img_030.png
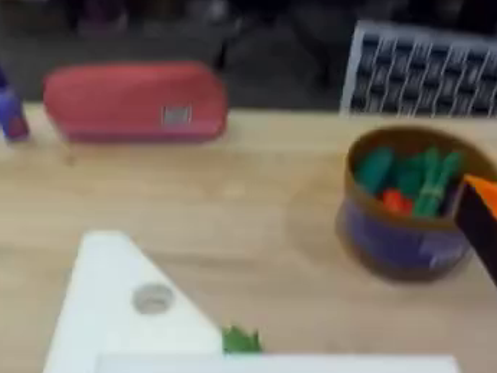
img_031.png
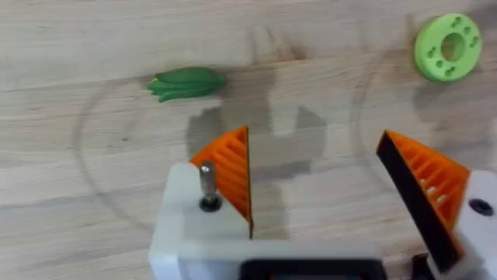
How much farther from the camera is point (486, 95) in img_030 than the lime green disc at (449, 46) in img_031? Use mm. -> 1242 mm
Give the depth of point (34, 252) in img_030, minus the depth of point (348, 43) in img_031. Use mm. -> 141 mm
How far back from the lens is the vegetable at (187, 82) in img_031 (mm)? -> ~359 mm
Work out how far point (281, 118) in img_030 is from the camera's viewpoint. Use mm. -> ~731 mm
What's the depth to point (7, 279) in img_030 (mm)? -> ~513 mm
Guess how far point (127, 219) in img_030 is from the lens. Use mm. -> ~578 mm
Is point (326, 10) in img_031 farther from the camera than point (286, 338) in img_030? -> no
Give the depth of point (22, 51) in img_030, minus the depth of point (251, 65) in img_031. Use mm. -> 2590 mm
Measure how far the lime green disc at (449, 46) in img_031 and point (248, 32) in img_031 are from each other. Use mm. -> ~289 mm
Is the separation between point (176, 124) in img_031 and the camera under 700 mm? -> yes
